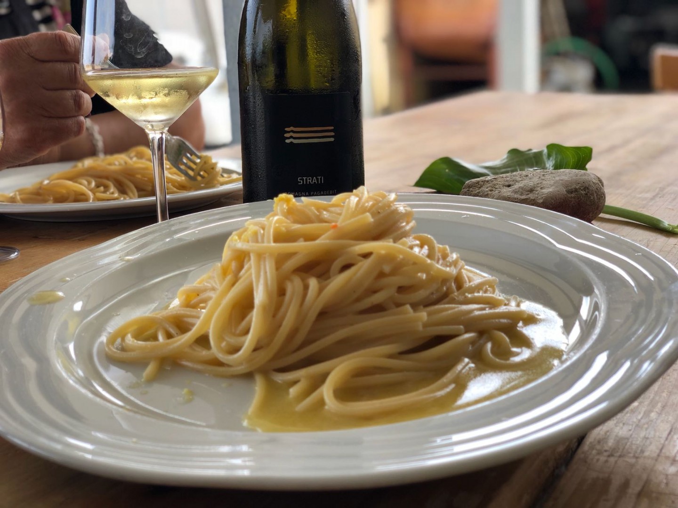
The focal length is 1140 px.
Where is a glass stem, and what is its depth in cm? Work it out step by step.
Location: (159, 172)
Opposite edges: (156, 130), (163, 221)
Size in the image = √((163 − 156)² + (221 − 130)²) = 91 px
Actual size ≈ 5.9 cm
Depth = focal length × actual size ÷ size in the image = 1140 × 5.9 ÷ 91 = 73.9 cm
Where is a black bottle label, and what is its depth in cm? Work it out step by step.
Location: (308, 144)
Opposite edges: (307, 195), (308, 95)
Size in the image = √((308 − 307)² + (195 − 95)²) = 100 px
Actual size ≈ 6.8 cm
Depth = focal length × actual size ÷ size in the image = 1140 × 6.8 ÷ 100 = 77.5 cm
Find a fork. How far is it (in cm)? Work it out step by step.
Location: (186, 158)
Opposite edges: (165, 145), (238, 175)
Size in the image = √((238 − 165)² + (175 − 145)²) = 79 px
Actual size ≈ 6.5 cm
Depth = focal length × actual size ÷ size in the image = 1140 × 6.5 ÷ 79 = 93.8 cm
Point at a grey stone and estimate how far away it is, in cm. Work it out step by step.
Location: (545, 191)
Opposite edges: (464, 184), (603, 195)
Size in the image = √((603 − 464)² + (195 − 184)²) = 139 px
Actual size ≈ 9.6 cm
Depth = focal length × actual size ÷ size in the image = 1140 × 9.6 ÷ 139 = 78.7 cm
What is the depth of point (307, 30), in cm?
84.1
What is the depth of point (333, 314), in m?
0.60
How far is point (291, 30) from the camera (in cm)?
83.8
